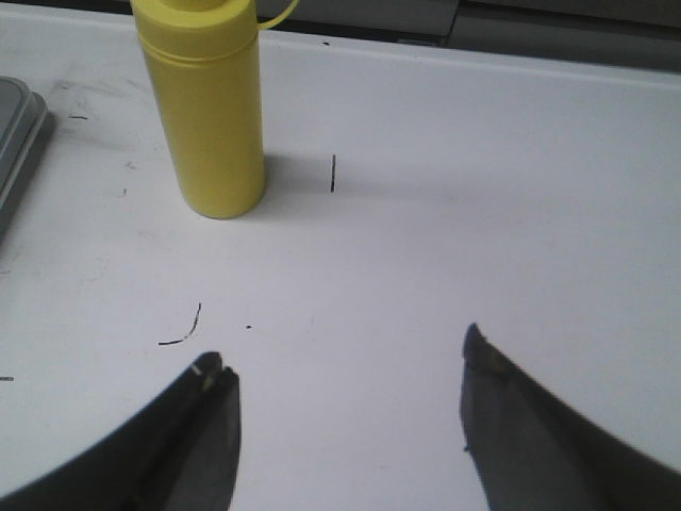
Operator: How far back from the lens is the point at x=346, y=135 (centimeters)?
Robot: 44.2 cm
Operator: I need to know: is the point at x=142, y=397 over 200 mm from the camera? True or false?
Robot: true
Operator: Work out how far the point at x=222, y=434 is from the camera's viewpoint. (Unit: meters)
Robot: 0.102 m
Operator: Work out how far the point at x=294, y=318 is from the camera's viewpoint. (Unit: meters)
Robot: 0.350 m
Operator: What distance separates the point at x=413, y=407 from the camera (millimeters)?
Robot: 327 mm
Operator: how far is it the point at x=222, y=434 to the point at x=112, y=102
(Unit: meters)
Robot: 0.401 m
